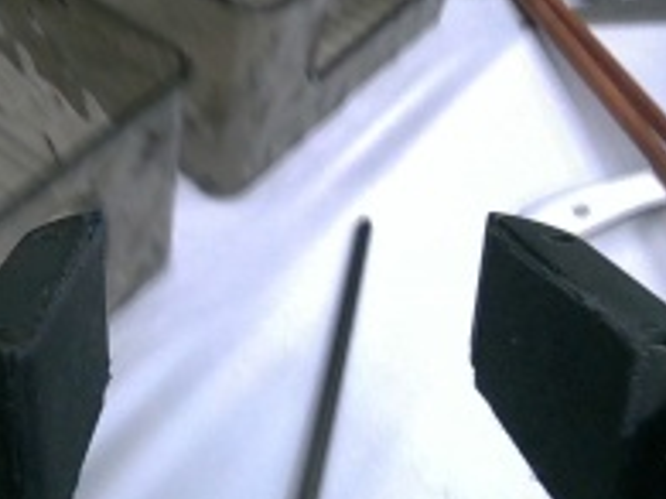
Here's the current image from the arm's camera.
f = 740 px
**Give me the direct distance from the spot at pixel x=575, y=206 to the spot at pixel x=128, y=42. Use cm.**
About 16.0 centimeters

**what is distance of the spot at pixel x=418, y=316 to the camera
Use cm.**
About 23.4 centimeters

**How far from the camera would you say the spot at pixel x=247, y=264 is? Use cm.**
About 23.2 centimeters

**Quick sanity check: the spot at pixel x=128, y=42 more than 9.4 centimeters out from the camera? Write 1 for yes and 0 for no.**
1

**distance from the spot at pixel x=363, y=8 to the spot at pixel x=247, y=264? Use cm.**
About 9.1 centimeters

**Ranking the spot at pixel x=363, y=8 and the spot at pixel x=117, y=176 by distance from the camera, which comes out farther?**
The spot at pixel x=363, y=8

